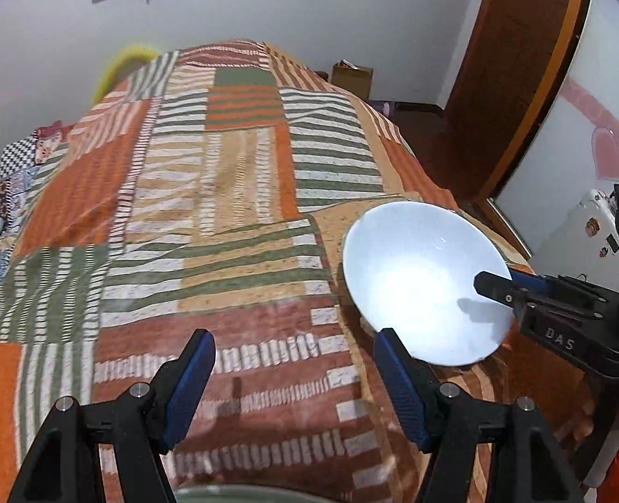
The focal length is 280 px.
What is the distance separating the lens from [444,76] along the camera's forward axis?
1721 mm

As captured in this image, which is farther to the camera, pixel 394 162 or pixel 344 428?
pixel 394 162

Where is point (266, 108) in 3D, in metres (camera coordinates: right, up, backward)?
(-0.063, 0.219, -0.389)

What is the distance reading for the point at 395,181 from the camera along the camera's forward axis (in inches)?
15.11

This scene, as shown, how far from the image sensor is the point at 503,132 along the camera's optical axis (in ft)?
4.768

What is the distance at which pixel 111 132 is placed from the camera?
1.069 ft

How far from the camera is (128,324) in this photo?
0.185 metres

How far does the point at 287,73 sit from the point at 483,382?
1.897 feet

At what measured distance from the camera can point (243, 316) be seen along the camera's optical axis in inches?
7.81

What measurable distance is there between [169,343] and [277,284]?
0.094 metres

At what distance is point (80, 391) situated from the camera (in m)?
0.143

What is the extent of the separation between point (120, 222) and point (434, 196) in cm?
39.3

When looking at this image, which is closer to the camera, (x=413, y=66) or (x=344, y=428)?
(x=344, y=428)

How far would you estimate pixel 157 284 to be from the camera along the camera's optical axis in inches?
8.37

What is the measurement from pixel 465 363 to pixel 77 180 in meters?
0.451

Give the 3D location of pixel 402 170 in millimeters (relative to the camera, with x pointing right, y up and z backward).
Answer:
(143, 123, -405)

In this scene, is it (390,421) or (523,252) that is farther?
(523,252)

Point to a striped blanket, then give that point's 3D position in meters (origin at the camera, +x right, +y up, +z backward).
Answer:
[222,221], at (-0.093, 0.032, -0.292)
